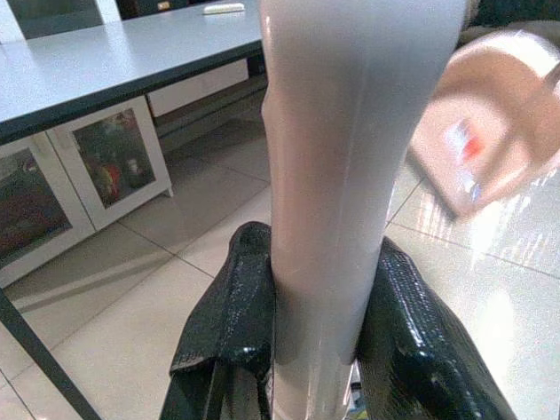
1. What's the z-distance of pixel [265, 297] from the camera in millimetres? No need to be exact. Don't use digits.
sixty-four millimetres
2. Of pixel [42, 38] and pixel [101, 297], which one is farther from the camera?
pixel [101, 297]
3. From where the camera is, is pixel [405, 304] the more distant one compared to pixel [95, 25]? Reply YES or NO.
NO
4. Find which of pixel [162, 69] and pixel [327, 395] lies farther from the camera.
pixel [162, 69]
